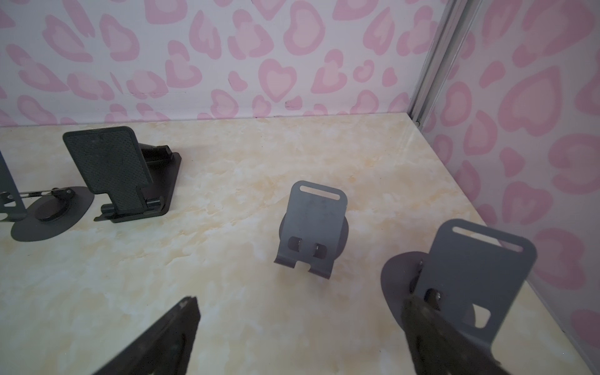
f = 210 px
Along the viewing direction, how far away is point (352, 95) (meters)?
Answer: ~0.437 m.
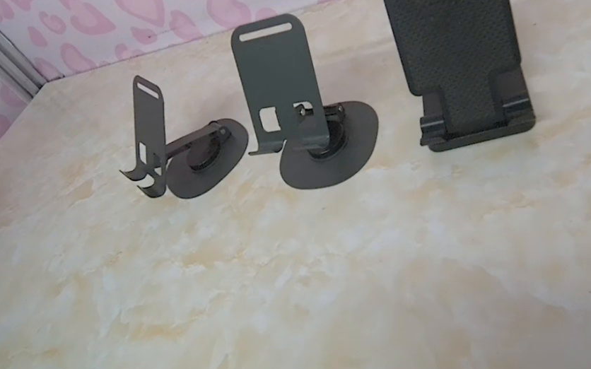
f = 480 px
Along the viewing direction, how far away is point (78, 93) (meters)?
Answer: ~0.673 m.
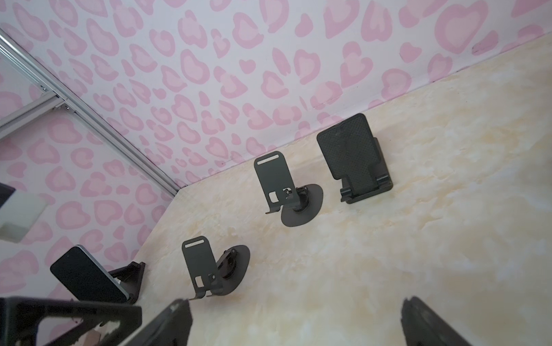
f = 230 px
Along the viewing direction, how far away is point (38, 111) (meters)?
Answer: ~0.642 m.
